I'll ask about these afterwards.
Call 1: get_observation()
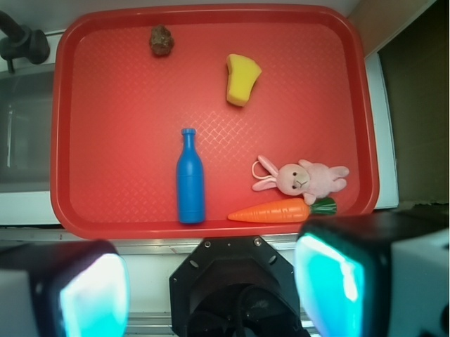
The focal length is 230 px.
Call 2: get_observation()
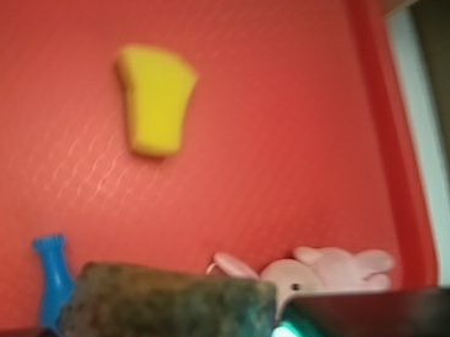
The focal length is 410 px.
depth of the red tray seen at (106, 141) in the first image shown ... 0.296 meters.
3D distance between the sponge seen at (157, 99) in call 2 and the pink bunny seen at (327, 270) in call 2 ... 0.139 meters.
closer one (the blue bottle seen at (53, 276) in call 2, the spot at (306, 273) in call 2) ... The blue bottle seen at (53, 276) in call 2.
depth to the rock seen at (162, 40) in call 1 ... 0.295 meters.
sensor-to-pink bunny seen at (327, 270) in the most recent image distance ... 0.239 meters.
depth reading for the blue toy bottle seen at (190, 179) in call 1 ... 0.277 meters.
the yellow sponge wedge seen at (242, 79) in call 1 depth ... 0.292 meters.
